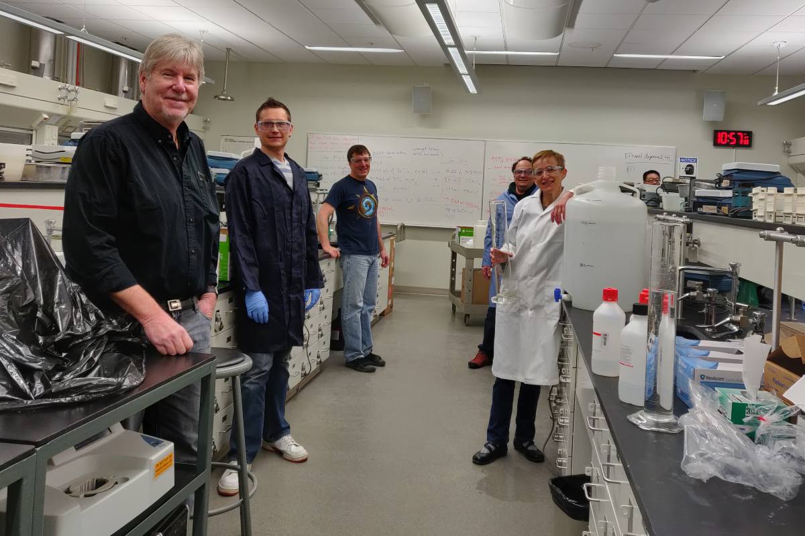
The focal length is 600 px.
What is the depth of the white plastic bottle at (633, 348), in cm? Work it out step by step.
Endpoints: (643, 289), (637, 406)
Real size ≈ 24.0 cm
Size in the image = √((643 - 637)² + (406 - 289)²) = 117 px
Depth = focal length · real size / size in the image = 600 · 24.0 / 117 = 123.1 cm
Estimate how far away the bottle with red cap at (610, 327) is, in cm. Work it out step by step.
Endpoints: (611, 287), (606, 376)
Real size ≈ 21.7 cm
Size in the image = √((611 - 606)² + (376 - 287)²) = 89 px
Depth = focal length · real size / size in the image = 600 · 21.7 / 89 = 146.3 cm
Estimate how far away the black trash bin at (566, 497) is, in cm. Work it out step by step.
Endpoints: (576, 474), (576, 521)
Real size ≈ 13.0 cm
Size in the image = 521 - 474 = 47 px
Depth = focal length · real size / size in the image = 600 · 13.0 / 47 = 166.0 cm
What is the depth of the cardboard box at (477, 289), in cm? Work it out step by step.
Endpoints: (476, 268), (476, 305)
Real size ≈ 34.6 cm
Size in the image = 305 - 268 = 37 px
Depth = focal length · real size / size in the image = 600 · 34.6 / 37 = 561.1 cm
